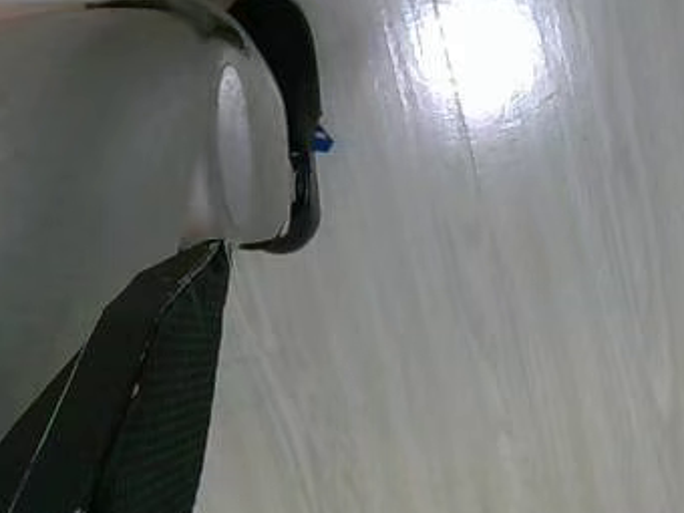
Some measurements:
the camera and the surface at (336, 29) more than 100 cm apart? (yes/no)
No.
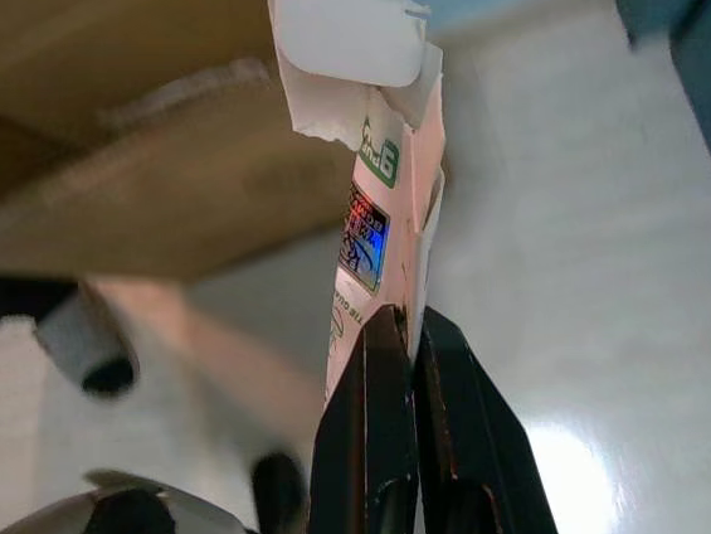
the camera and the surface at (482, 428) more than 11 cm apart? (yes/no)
No.
